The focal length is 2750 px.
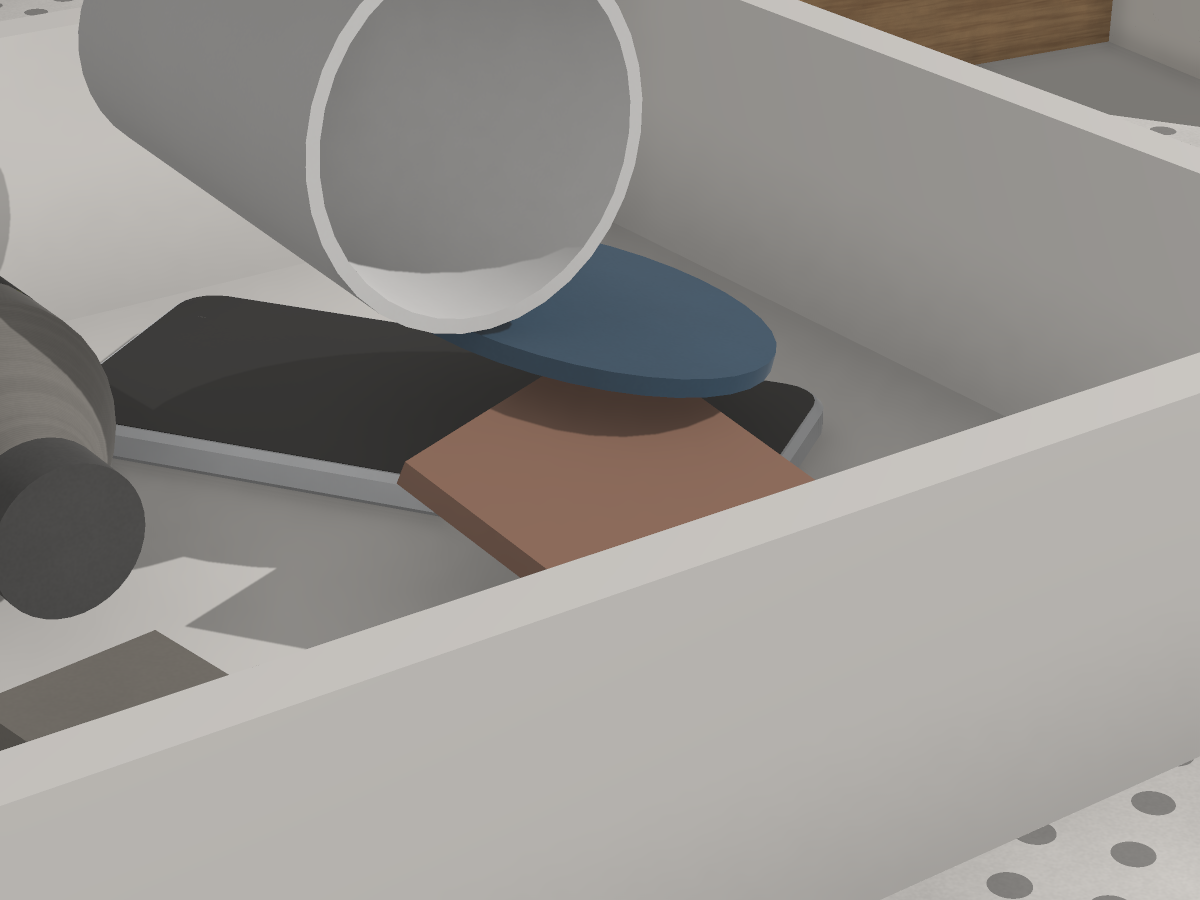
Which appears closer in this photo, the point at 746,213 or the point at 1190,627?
the point at 1190,627

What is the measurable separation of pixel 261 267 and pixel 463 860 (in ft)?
1.05

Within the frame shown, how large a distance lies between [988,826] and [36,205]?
29.1 cm

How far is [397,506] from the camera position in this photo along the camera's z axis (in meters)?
0.57

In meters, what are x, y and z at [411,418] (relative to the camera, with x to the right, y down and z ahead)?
(-0.041, -0.007, 0.593)

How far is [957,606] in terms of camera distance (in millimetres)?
438

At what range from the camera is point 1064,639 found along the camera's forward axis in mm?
459

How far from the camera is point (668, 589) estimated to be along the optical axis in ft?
1.30

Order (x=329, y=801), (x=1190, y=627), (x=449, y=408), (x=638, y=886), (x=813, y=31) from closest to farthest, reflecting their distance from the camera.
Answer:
(x=329, y=801) → (x=638, y=886) → (x=1190, y=627) → (x=449, y=408) → (x=813, y=31)

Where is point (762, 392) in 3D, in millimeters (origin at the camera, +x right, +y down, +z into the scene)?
(36, -13, 608)

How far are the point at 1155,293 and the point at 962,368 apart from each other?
0.07 m

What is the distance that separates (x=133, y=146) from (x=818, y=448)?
0.18 m

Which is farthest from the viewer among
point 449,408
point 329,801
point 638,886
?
point 449,408

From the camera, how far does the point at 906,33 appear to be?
354.5cm

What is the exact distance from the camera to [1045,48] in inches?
144.67

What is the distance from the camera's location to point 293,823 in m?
0.37

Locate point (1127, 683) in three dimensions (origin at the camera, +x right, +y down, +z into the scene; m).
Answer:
(0.091, 0.040, 0.474)

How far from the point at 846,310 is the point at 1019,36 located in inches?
120.97

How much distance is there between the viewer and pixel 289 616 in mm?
530

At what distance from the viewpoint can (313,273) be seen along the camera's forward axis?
688 mm

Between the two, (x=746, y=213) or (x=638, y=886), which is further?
(x=746, y=213)

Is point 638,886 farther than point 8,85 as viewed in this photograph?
No
